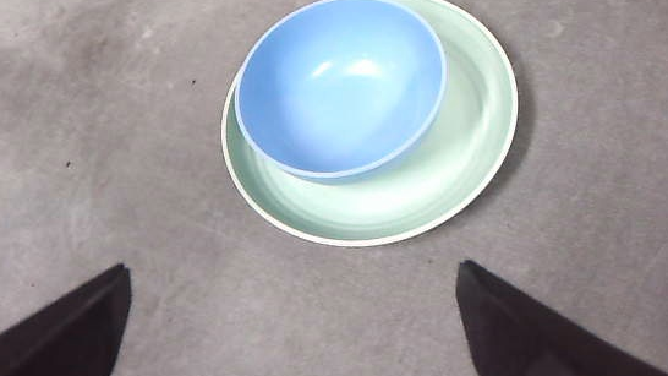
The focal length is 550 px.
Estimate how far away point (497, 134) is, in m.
0.35
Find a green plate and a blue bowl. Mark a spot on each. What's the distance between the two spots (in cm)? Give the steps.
Green plate: pixel (394, 205), depth ~ 35.8 cm
Blue bowl: pixel (339, 91), depth ~ 41.3 cm
Difference in the image plane ~ 8.6 cm
Depth difference = 41.3 - 35.8 = 5.5 cm
Straight-line distance = sqrt(difference in the image plane**2 + depth difference**2) = sqrt(8.6**2 + 5.5**2) = 10.2 cm
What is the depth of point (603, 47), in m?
0.38
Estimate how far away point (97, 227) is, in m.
0.42
